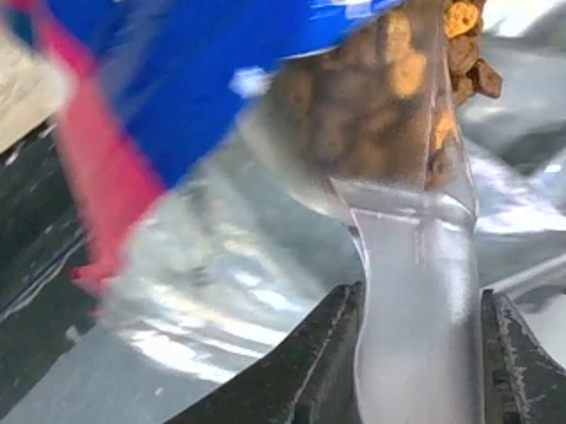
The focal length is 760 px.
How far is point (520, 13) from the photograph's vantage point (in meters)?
0.22

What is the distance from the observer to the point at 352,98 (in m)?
0.13

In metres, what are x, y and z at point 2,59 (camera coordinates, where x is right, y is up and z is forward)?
(-0.114, 0.065, 0.350)

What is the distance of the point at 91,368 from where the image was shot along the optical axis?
44.9cm

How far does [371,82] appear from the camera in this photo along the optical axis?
12.6cm

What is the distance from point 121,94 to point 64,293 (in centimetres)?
30.1

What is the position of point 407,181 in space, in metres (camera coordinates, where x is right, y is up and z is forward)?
(0.021, 0.005, 0.125)

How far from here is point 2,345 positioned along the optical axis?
39.4 cm

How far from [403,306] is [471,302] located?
1.1cm

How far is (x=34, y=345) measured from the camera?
411 millimetres

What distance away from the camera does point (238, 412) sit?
90 millimetres

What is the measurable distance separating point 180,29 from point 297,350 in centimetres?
5.3

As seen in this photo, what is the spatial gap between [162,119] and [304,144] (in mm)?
23

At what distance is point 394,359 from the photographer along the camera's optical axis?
119mm

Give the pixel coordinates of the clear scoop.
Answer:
(417,272)
